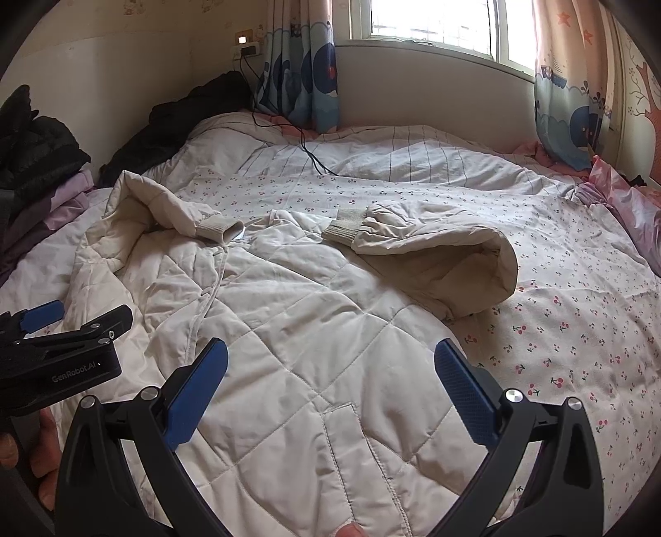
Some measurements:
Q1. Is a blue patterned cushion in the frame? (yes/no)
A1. No.

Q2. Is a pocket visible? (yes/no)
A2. Yes.

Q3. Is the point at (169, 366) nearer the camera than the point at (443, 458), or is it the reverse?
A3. The point at (443, 458).

